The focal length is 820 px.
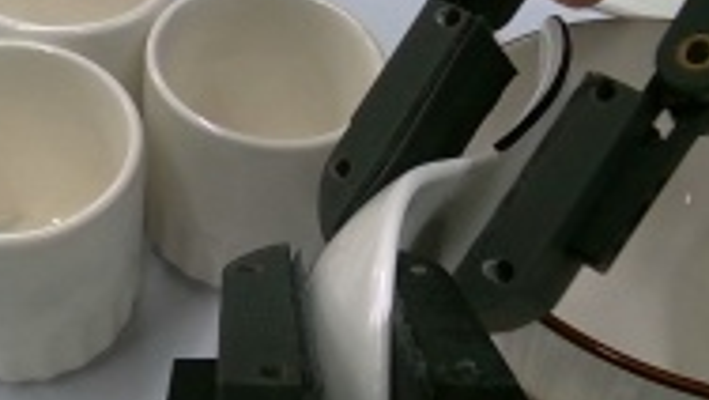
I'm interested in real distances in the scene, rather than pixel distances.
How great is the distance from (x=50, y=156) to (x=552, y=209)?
145 mm

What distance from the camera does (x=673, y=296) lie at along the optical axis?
0.22m

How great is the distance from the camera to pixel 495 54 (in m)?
0.14

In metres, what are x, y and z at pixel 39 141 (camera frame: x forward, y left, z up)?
(0.209, 0.083, 0.016)

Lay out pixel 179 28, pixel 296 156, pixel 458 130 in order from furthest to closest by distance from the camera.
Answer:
pixel 179 28 → pixel 296 156 → pixel 458 130

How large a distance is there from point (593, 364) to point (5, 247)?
0.11m

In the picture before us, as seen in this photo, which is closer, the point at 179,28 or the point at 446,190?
the point at 446,190

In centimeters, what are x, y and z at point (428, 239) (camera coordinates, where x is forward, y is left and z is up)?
(11.4, -1.0, -0.6)

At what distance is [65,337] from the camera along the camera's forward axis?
0.637ft

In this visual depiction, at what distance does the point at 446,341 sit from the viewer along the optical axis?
0.08m

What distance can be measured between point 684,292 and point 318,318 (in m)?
0.15

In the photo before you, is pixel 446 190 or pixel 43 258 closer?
pixel 446 190

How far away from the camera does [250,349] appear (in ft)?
0.27

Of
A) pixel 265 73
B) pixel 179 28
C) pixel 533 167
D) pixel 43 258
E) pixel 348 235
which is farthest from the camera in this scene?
pixel 265 73

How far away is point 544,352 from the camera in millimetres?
152

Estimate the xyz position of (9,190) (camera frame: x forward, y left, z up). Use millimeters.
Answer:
(220, 96, 3)

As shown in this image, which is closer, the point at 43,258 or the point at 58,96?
the point at 43,258

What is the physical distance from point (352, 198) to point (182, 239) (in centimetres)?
10.5

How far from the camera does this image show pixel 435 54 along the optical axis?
135 millimetres

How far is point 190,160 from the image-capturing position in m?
0.20

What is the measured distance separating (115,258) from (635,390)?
113mm

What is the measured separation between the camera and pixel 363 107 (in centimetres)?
13.7
